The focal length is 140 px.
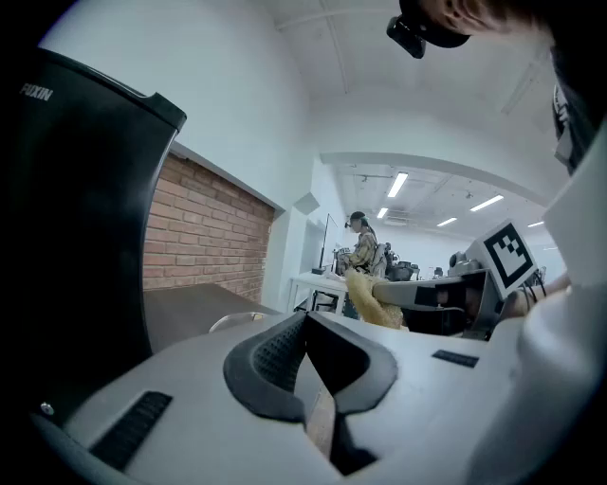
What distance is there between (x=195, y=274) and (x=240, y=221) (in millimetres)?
490

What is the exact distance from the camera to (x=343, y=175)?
3.385 m

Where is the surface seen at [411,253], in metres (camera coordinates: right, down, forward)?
(3.626, 0.458, 4.204)

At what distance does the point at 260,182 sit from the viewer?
0.976 meters

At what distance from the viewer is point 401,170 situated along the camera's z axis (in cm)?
265.2

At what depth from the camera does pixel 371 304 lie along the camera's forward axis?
16.3 cm

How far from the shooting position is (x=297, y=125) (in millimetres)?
1316

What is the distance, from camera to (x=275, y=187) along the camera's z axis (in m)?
1.164

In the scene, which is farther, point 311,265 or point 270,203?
point 311,265

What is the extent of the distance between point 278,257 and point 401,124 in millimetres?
2025

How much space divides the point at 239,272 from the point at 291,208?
0.754 meters

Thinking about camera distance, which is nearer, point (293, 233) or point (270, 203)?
point (270, 203)

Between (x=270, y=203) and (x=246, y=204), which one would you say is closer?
(x=246, y=204)

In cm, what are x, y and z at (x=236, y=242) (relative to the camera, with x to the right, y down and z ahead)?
(-50.6, 1.5, 101.5)

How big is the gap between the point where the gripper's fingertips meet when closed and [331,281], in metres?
1.532

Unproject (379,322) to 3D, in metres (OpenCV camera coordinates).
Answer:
(0.095, 0.104, 0.153)

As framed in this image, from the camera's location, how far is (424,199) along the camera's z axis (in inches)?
137.70

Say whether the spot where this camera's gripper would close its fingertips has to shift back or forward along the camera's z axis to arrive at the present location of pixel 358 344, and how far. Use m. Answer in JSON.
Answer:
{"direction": "back", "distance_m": 0.048}

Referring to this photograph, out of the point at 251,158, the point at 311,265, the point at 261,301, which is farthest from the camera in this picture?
the point at 311,265

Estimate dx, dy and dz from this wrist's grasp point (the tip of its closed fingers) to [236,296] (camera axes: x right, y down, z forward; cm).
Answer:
(-38.7, 26.2, 62.1)

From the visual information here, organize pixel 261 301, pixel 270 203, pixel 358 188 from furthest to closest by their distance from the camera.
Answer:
pixel 358 188
pixel 261 301
pixel 270 203

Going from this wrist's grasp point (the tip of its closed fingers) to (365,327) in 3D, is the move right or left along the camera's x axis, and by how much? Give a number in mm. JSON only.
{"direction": "right", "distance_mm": 31}

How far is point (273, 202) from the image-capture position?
1.178 meters

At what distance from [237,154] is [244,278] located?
922 millimetres

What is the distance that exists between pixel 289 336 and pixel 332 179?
3358 millimetres

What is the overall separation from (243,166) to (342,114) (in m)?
1.541

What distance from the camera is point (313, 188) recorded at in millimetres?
1402
